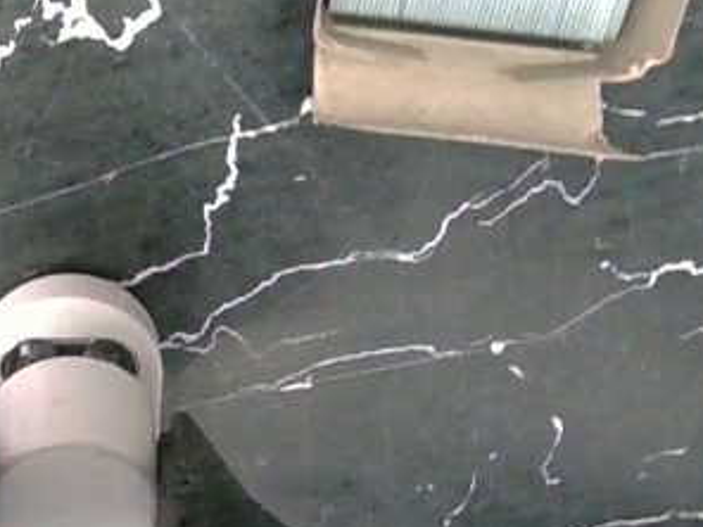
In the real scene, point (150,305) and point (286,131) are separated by 0.033 metres, point to point.
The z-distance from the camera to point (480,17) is 0.130 metres.
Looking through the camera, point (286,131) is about 0.140 metres away.
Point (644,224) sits 0.154 metres from the camera.
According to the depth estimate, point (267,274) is 0.150 metres from the camera.
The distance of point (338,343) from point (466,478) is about 0.034 metres.
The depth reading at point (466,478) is 0.172 metres.
